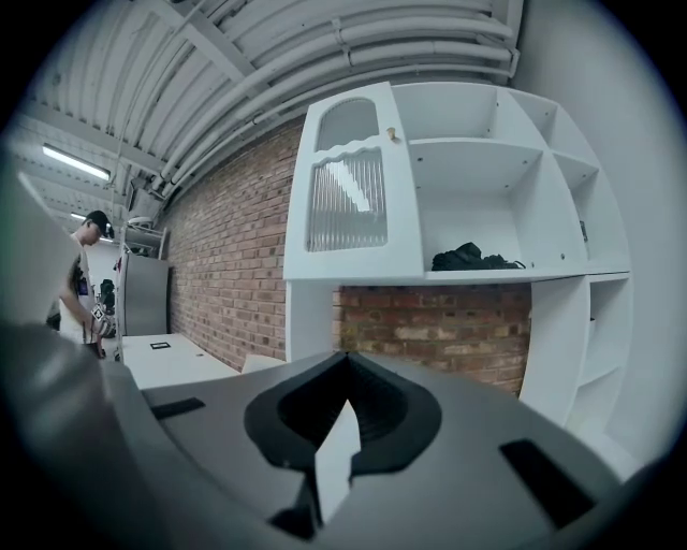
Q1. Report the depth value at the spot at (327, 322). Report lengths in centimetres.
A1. 54.5 cm

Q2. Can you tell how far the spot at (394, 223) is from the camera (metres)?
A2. 0.285 m

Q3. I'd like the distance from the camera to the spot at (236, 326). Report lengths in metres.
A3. 0.848 m

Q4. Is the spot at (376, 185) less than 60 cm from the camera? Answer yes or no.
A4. Yes

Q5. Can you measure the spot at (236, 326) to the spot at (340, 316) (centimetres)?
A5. 68.9 cm

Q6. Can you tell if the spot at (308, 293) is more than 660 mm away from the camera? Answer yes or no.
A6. No

